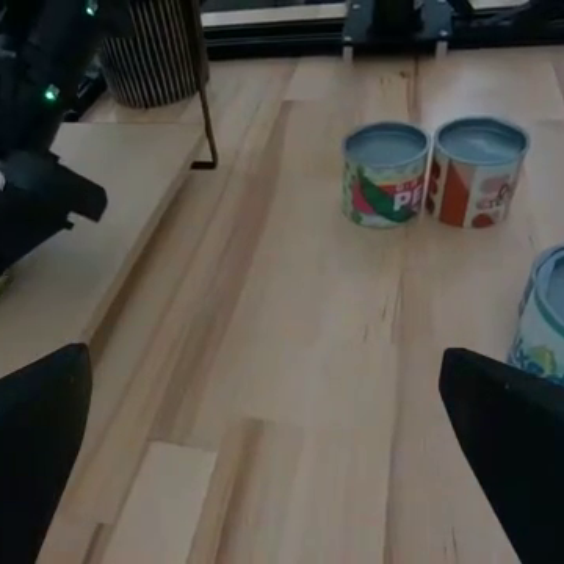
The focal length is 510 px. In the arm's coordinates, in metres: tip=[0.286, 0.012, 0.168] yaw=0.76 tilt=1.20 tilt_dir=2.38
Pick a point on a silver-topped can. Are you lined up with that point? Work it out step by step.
Silver-topped can: at (387, 146)
Spot straight below the gripper: below the image
Offset right in the image ≈ 0.095 m
Offset up in the image ≈ 0.290 m
Image right, in the arm's axes = (cos(yaw), sin(yaw)) = (cos(0.76), sin(0.76)) = (0.725, 0.689)
Image up, in the arm's axes = (-sin(yaw), cos(yaw)) = (-0.689, 0.725)
Move = offset right × image right + offset up × image up = 0.095 × (0.725, 0.689) + 0.290 × (-0.689, 0.725) = (-0.131, 0.276) m
Goal = tip + move = (0.286, 0.012) + (-0.131, 0.276) = (0.155, 0.288) m
Distance to move = √((-0.131)² + 0.276²) = 0.306 m
Lined up (within 0.02 m)? 0.306 ≥ 0.02, so no
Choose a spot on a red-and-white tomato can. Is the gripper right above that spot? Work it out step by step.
Red-and-white tomato can: at (481, 143)
Spot straight below the gripper: below the image
Offset right in the image ≈ 0.161 m
Offset up in the image ≈ 0.279 m
Image right, in the arm's axes = (cos(yaw), sin(yaw)) = (cos(0.76), sin(0.76)) = (0.725, 0.689)
Image up, in the arm's axes = (-sin(yaw), cos(yaw)) = (-0.689, 0.725)
Move = offset right × image right + offset up × image up = 0.161 × (0.725, 0.689) + 0.279 × (-0.689, 0.725) = (-0.076, 0.313) m
Goal = tip + move = (0.286, 0.012) + (-0.076, 0.313) = (0.210, 0.325) m
Distance to move = √((-0.076)² + 0.313²) = 0.322 m
Lined up (within 0.02 m)? 0.322 ≥ 0.02, so no
